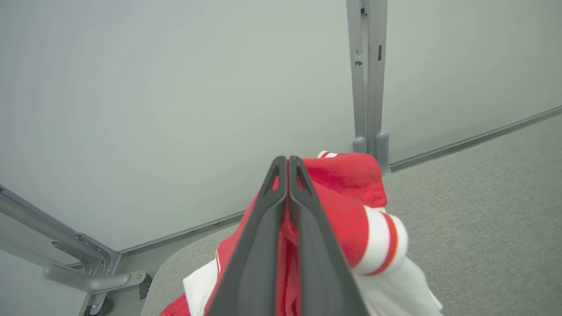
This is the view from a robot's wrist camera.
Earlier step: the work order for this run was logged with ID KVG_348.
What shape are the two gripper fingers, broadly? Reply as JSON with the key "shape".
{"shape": "long and tapered"}
The grey post at x=366, y=70: more than 1.1 m from the lens or not?
no
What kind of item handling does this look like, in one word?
Laundry
Give me the range from the camera to the spot at x=175, y=110. Measure in meters. Answer in a sentence.
Relative to the camera, the spot at x=175, y=110 sits at a depth of 0.503 m.
So is the spot at x=483, y=197 further from the camera than 0.1 m, would you say?
yes
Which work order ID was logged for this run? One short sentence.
The logged work order ID was KVG_348.
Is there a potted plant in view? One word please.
No
